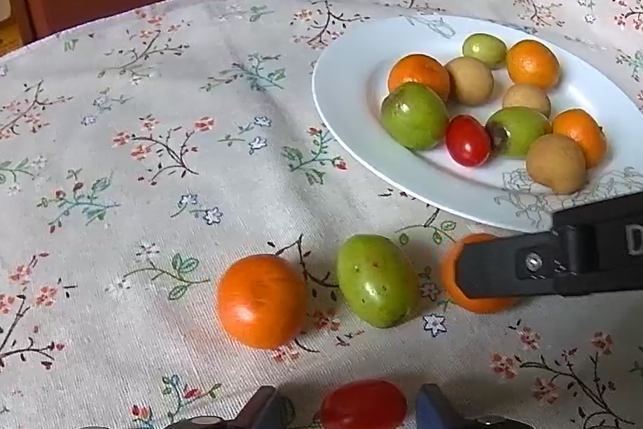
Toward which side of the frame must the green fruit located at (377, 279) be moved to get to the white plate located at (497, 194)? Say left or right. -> Right.
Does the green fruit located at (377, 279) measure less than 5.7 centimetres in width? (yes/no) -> Yes.
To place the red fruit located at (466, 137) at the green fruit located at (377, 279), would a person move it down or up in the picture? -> Down.
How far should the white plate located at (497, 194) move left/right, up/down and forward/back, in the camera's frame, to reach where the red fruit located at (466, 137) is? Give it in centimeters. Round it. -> Left 1 centimetre, up 3 centimetres and forward 1 centimetre.
